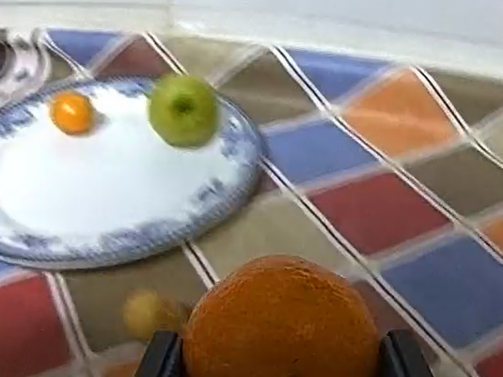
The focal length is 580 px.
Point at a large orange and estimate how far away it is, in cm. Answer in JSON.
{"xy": [281, 345], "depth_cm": 10.2}
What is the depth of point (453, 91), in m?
0.421
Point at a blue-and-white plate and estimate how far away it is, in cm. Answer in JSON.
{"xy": [40, 196], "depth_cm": 35.0}
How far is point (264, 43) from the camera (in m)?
0.449
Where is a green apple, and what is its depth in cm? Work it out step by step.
Location: (181, 103)
Edges: (183, 75), (183, 147)
Apparent span = 147 - 75 = 72 px
Physical span ≈ 4.8 cm
Depth = focal length * physical span / apparent span = 580 * 4.8 / 72 = 38.7 cm
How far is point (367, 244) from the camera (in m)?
0.327
